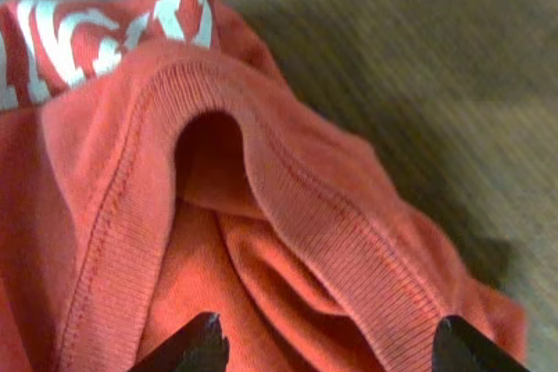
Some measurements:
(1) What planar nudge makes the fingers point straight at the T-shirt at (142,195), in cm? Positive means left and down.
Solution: [4.6, -1.9]
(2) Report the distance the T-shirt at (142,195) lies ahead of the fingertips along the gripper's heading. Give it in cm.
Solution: 2.8
